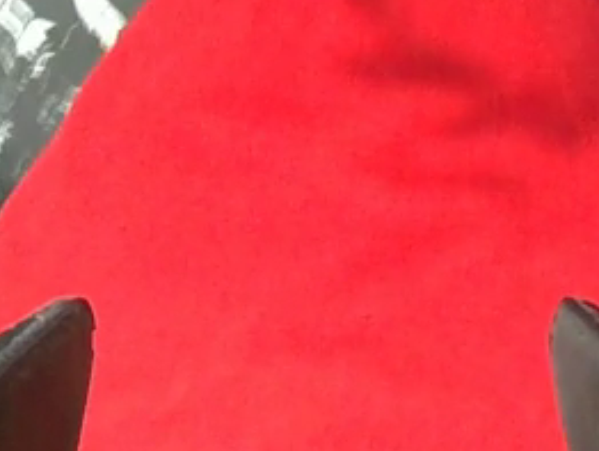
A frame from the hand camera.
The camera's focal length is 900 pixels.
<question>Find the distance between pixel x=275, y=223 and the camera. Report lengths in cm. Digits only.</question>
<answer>30.0</answer>
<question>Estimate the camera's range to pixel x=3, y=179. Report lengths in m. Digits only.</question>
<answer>0.376</answer>
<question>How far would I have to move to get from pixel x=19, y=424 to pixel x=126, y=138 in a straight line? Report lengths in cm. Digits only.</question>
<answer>21.3</answer>
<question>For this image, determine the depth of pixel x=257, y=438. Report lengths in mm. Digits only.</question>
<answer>351</answer>
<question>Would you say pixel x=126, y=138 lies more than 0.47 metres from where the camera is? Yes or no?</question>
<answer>no</answer>
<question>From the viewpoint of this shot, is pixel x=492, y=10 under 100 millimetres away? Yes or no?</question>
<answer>no</answer>
